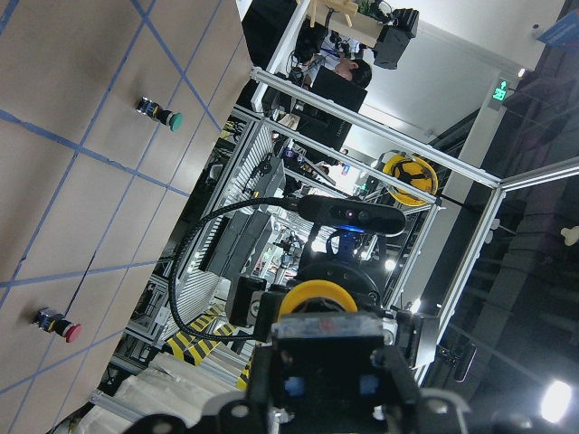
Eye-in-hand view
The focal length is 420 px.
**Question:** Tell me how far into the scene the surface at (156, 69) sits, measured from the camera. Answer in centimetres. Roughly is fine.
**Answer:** 79

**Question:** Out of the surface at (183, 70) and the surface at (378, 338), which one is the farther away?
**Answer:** surface at (183, 70)

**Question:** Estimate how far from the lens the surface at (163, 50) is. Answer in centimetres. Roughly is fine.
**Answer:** 79

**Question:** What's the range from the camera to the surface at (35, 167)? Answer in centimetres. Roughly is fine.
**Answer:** 60

